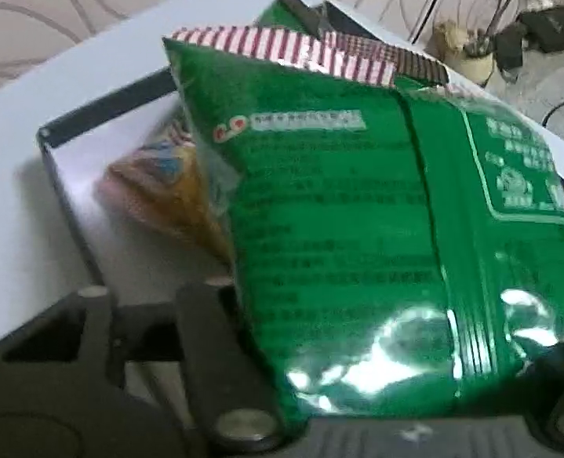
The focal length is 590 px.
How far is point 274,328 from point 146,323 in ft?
0.094

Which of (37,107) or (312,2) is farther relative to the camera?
(312,2)

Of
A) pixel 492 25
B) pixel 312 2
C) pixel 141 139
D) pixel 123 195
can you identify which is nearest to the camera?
pixel 123 195

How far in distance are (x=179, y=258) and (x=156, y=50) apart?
162mm

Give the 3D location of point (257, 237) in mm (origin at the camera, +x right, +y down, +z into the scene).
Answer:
(-4, 1, 84)

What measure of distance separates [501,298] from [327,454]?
1.46 inches

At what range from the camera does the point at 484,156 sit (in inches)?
3.54

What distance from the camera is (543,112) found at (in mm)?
768

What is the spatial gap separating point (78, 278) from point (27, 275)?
0.029 meters

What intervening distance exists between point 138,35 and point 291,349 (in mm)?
333

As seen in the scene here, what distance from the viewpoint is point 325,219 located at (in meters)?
0.084

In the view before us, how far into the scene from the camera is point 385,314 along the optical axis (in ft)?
0.260

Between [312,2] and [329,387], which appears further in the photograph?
[312,2]

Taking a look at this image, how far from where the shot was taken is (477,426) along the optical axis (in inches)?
2.48

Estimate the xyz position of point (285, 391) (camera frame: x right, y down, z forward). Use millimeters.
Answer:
(0, 22, 77)

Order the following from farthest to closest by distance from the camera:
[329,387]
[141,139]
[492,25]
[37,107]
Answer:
[492,25] > [37,107] > [141,139] > [329,387]

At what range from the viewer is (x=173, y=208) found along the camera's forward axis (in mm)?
228

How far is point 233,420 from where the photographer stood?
67mm

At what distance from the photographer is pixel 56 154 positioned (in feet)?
0.875

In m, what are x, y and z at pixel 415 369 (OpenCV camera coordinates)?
(0.018, 0.020, 0.078)

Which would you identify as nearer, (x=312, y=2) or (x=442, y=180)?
(x=442, y=180)

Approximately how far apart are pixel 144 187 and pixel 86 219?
4.8 cm

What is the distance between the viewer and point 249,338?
8.2 cm
